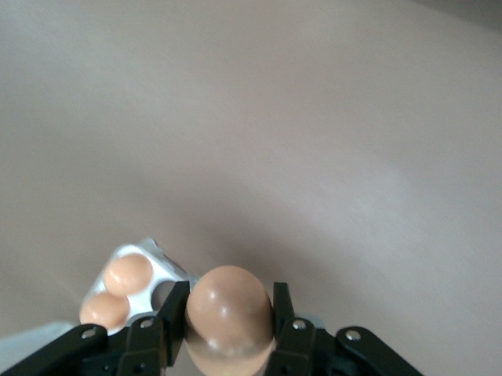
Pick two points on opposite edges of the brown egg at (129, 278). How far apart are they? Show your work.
True span ≈ 3.7 cm
Edge pixels: (122, 257), (134, 293)
Span in pixels = √((134 - 122)² + (293 - 257)²) = 38 px
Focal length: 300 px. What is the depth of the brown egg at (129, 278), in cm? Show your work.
Depth = focal length × true span / span in pixels = 300 × 3.7 / 38 = 29.2 cm
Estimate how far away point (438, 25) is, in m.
0.316
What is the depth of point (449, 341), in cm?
27.4
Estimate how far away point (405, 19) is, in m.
0.324
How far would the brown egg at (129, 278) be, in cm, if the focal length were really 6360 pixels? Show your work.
Depth = focal length × true span / span in pixels = 6360 × 3.7 / 38 = 619.3 cm
